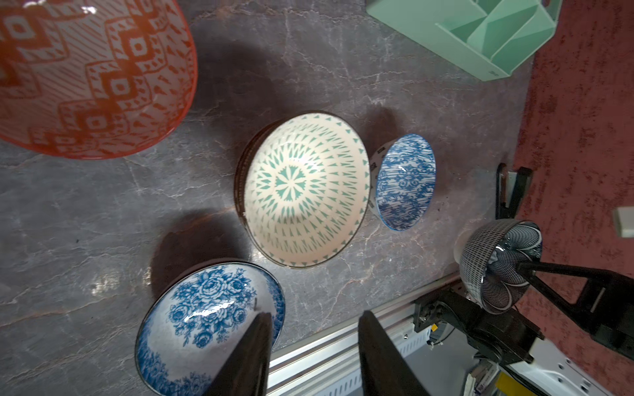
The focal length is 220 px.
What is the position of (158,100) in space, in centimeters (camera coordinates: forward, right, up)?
(17.0, -11.9, 6.9)

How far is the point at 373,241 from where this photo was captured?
0.357 metres

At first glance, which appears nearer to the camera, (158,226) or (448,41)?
(158,226)

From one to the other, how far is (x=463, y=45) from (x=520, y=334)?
43.5 cm

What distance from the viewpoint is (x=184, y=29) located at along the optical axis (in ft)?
0.466

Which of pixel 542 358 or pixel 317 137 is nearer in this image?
pixel 317 137

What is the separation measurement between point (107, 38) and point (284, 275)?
0.257 metres

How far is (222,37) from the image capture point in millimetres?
201

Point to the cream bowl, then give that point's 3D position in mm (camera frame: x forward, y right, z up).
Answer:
[305, 189], at (225, -9, 6)

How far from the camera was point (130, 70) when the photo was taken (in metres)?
0.166

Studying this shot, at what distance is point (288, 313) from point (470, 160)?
1.505 feet

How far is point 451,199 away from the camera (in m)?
0.458

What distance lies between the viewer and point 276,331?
0.222 m

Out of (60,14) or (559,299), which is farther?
(559,299)

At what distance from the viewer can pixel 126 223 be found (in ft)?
0.619

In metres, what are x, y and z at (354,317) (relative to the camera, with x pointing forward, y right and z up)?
(0.365, 0.067, -0.187)

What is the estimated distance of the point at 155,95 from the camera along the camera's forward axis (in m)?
0.171

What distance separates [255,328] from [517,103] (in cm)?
73.5

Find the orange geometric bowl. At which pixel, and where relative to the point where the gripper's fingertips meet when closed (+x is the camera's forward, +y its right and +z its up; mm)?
(92, 75), offset (63, -157, 131)
